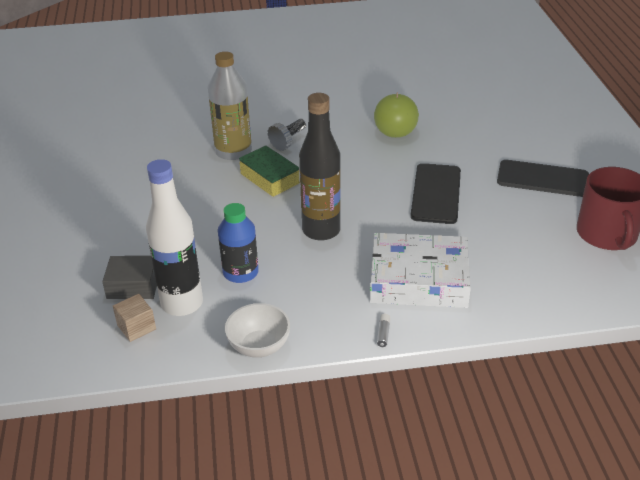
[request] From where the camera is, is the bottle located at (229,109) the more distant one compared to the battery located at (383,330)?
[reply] yes
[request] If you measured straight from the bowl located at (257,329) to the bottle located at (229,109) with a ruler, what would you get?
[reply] 0.43 meters
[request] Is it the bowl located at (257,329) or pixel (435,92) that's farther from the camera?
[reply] pixel (435,92)
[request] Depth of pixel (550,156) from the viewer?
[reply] 1.46 meters
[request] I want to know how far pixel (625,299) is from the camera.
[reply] 1.19 meters
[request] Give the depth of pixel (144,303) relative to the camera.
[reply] 1.14 meters
